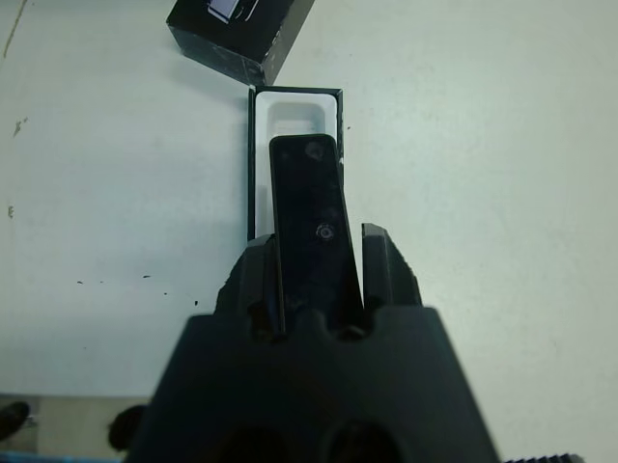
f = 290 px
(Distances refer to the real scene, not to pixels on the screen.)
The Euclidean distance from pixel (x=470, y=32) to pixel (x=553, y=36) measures 62 mm.
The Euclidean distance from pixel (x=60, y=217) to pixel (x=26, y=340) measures 74 mm.
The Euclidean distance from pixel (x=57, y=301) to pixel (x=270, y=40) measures 188 mm.
